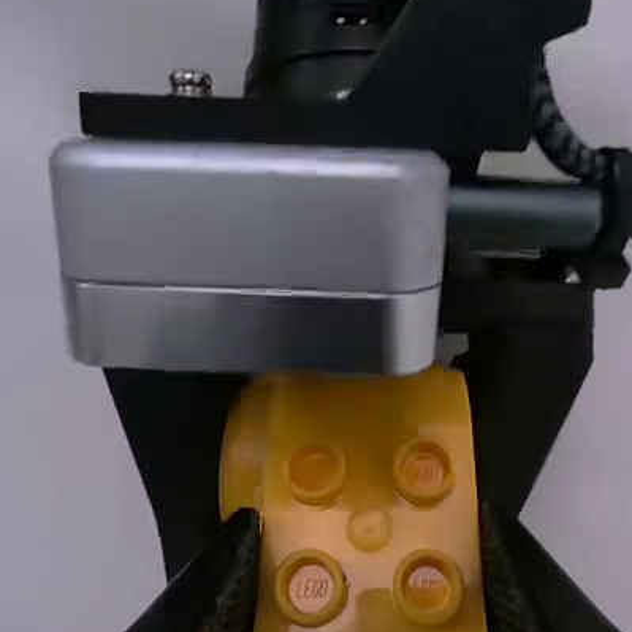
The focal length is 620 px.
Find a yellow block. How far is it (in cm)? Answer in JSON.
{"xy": [355, 466], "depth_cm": 9.3}
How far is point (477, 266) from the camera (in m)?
0.121
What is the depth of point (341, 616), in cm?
8.3
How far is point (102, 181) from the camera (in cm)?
6.1
